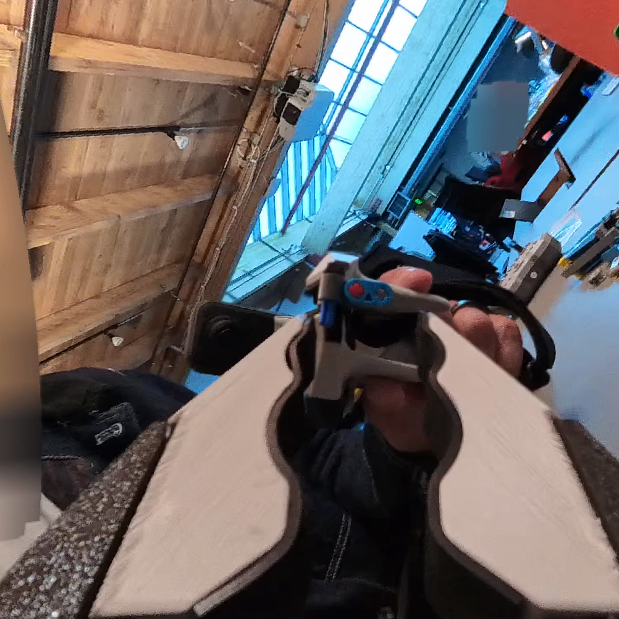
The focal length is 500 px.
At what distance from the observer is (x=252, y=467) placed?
0.270 feet

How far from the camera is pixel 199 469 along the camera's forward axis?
83mm

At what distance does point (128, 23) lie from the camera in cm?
401.5

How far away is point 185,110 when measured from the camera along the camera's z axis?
510.9 centimetres

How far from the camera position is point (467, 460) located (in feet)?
0.26

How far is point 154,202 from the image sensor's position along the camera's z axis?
504.8cm

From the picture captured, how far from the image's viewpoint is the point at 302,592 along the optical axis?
0.239 feet

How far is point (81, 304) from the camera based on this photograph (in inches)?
211.27

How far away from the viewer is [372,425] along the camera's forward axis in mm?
294
